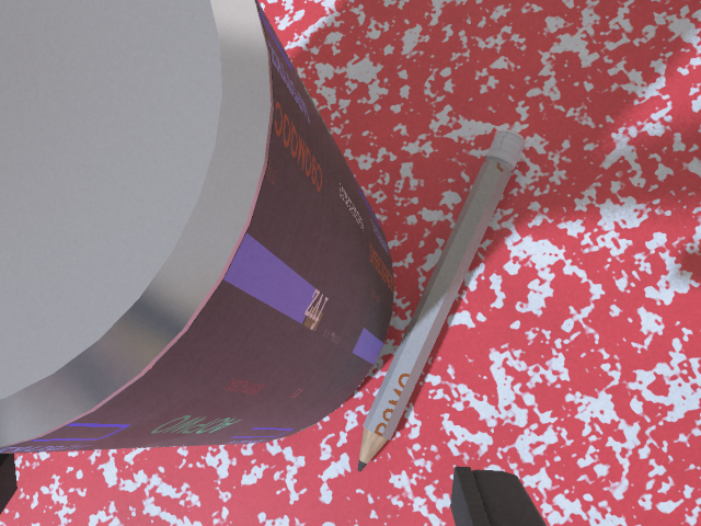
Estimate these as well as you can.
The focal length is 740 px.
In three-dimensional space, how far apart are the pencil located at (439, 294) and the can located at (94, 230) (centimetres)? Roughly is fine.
11 cm
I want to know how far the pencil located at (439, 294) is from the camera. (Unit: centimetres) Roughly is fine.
17 cm
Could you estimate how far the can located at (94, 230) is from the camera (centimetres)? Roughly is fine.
7 cm
